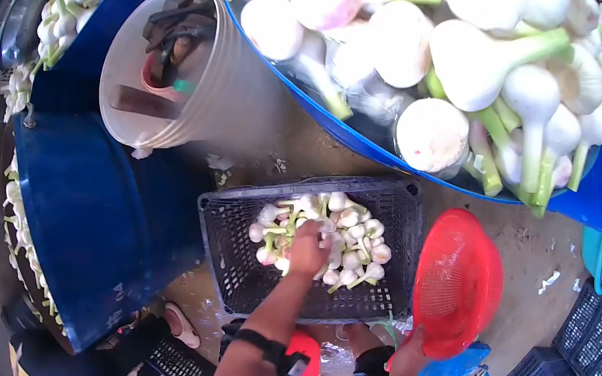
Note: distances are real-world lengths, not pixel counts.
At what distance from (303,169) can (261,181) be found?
126 millimetres

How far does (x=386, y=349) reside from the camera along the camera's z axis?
1.573ft

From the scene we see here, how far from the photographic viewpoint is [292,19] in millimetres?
135

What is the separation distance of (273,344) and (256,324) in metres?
0.04

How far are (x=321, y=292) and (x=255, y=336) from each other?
12.01 inches

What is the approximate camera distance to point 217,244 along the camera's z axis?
0.51 m

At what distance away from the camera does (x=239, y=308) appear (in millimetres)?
498

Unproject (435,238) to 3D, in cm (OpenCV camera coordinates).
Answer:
(23.1, 8.7, 35.6)

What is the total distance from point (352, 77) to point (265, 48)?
0.07m

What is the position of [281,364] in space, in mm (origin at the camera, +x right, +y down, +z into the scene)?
(-31, 247, 267)

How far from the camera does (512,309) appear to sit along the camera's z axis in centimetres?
60.2

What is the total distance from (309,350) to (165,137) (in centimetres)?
72.1

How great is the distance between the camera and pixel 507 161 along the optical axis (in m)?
0.14

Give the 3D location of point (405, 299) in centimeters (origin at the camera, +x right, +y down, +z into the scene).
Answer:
(22.9, 24.4, 44.7)

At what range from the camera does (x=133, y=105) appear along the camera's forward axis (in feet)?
0.65

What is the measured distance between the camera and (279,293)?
1.205 feet

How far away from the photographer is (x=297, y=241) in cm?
45.4
